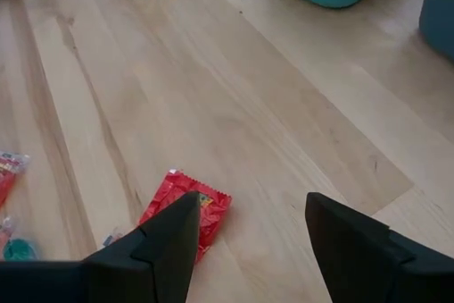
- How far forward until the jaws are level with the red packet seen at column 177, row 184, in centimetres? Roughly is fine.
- approximately 12cm
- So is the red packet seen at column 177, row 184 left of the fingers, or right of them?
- left
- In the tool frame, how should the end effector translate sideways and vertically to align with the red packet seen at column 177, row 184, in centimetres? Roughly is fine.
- 5cm left, 5cm down
